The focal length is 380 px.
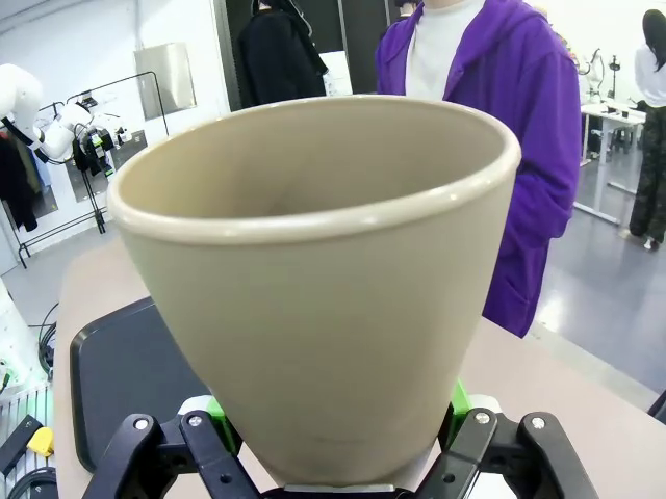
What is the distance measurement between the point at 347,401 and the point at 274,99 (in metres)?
2.283

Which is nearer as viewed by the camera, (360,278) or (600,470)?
(360,278)

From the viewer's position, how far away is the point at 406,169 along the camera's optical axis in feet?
0.343

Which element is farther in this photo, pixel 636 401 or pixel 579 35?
pixel 579 35

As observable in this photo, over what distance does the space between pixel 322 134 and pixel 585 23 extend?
5.647 meters

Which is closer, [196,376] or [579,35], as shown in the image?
[196,376]

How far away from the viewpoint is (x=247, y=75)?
2222mm

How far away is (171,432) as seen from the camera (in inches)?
3.54

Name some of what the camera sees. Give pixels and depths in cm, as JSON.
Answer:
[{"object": "cup", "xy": [317, 282], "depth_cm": 4.9}]

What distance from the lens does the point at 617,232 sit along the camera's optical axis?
8.388ft

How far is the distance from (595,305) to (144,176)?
240.0cm

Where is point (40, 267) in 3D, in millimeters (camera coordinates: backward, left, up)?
(-2831, 2885, -85)

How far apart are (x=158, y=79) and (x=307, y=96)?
227.3 centimetres

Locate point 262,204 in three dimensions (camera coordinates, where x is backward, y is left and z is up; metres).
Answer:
(-0.114, 0.024, 0.017)

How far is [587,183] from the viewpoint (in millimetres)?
3418

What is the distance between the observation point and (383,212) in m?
0.046

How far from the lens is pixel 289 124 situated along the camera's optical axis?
10.8 centimetres

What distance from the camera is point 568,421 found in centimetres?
32.7
